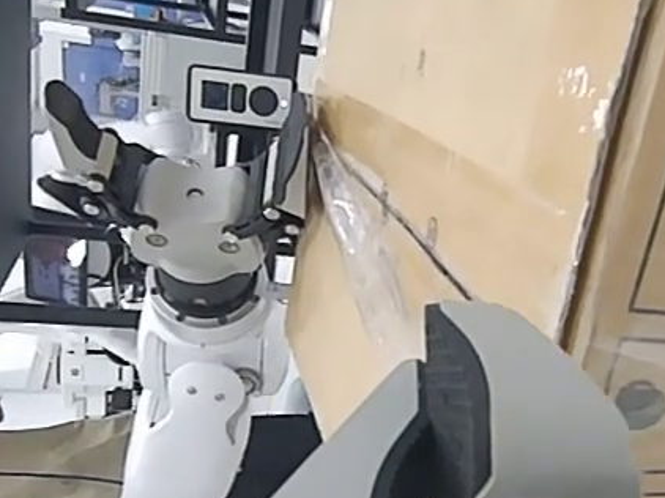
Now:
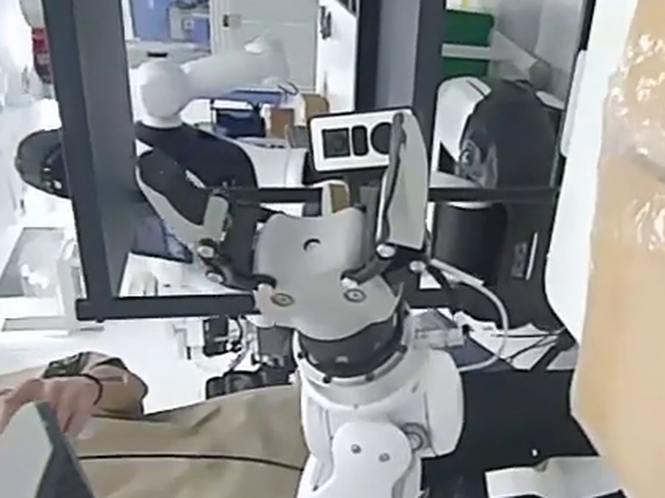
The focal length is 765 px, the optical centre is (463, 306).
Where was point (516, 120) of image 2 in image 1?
hidden
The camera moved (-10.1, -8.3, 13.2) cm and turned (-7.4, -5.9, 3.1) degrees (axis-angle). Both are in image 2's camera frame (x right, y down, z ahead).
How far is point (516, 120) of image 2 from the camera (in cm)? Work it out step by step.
In image 1: hidden, so can't triangulate
Depth by eye: about 171.0 cm
